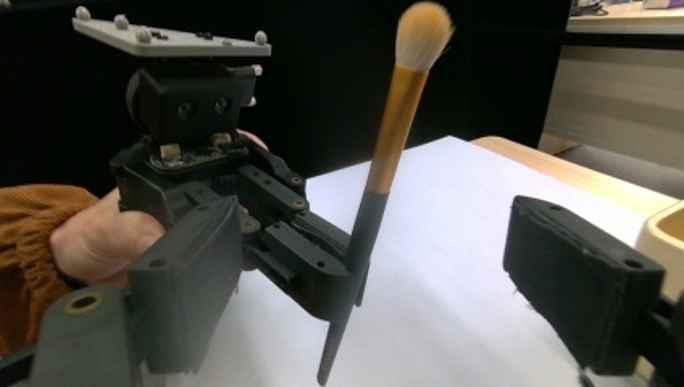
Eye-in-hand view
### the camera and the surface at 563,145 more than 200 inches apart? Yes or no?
no

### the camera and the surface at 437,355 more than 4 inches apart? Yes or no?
yes

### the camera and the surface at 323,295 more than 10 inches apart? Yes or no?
no

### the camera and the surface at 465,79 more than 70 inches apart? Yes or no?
no

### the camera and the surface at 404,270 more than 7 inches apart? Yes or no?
yes

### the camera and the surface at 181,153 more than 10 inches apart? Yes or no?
no

